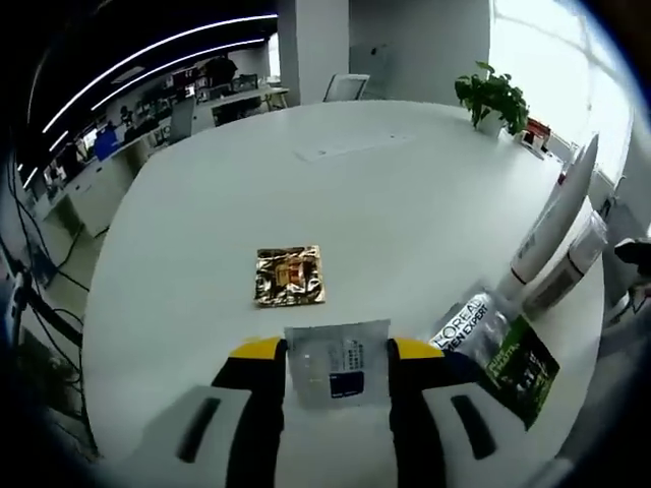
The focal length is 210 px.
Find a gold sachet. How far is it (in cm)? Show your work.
Location: (290, 276)
Opposite edges: (256, 279), (321, 274)
Apparent size = √((321 - 256)² + (279 - 274)²) = 65 px
Physical size ≈ 6.3 cm
Distance = focal length · physical size / apparent size = 210 · 6.3 / 65 = 20.4 cm
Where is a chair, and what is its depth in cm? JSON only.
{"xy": [346, 86], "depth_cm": 94.6}
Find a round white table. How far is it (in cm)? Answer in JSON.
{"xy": [387, 193], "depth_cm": 28.8}
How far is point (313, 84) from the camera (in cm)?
214.3
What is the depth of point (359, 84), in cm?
102.6
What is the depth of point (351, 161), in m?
0.362
